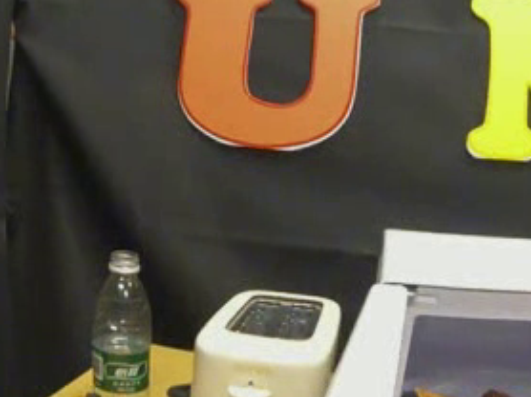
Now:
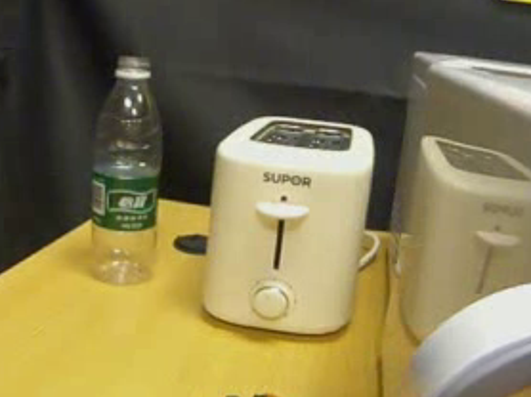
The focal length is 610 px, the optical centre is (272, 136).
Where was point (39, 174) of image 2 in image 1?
[47, 324]
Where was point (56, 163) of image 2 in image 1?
[63, 314]
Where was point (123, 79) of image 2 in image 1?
[115, 271]
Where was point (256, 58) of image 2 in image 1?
[246, 221]
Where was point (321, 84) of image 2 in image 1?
[307, 245]
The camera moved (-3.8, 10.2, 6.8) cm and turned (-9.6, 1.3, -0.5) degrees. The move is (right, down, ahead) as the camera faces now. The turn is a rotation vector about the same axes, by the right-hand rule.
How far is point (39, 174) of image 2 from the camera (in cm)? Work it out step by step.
Same point in image 1: (47, 324)
Lens distortion: too large to triangulate
Depth by eye ≈ 87.8 cm
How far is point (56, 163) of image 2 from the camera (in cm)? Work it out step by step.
Same point in image 1: (63, 314)
Lens distortion: too large to triangulate
Depth by eye ≈ 87.0 cm
